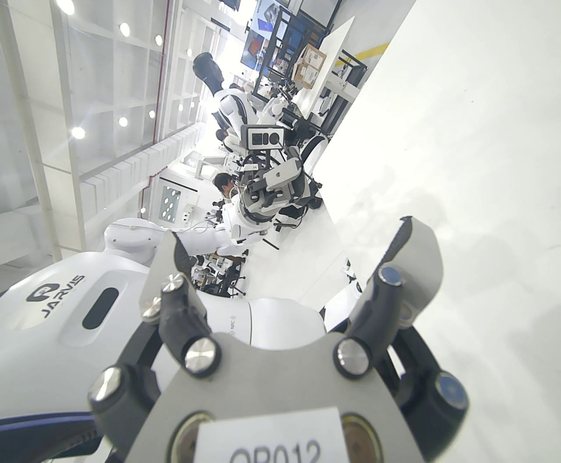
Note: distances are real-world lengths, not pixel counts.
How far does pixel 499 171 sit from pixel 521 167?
1.6 centimetres

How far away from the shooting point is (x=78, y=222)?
11.018ft

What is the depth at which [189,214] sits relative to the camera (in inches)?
190.17

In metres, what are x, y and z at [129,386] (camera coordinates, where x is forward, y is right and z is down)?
(0.062, -0.052, 0.054)

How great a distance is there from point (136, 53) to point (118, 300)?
514.3cm

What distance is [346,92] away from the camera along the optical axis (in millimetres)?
1574

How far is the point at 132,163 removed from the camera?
3958mm

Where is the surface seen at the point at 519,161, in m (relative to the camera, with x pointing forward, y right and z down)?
(0.184, 0.212, -0.052)

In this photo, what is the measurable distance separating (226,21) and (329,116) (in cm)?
369.3

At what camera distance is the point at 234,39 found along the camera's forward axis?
4.048 meters

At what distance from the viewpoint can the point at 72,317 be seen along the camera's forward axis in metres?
0.284

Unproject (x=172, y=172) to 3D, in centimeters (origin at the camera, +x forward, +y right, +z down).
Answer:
(465.3, -289.3, -106.8)

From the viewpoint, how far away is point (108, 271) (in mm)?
347

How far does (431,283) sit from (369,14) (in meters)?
3.511

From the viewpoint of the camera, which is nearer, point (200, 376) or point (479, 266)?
point (200, 376)

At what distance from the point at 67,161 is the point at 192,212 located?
7.275ft

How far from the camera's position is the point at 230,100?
4.609ft

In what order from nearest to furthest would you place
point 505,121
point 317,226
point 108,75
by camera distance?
1. point 505,121
2. point 317,226
3. point 108,75

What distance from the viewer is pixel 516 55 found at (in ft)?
0.687

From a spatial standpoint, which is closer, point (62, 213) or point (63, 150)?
point (63, 150)

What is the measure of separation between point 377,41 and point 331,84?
1082mm

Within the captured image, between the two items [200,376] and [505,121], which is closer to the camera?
[200,376]

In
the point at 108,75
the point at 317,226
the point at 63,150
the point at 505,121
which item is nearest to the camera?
the point at 505,121
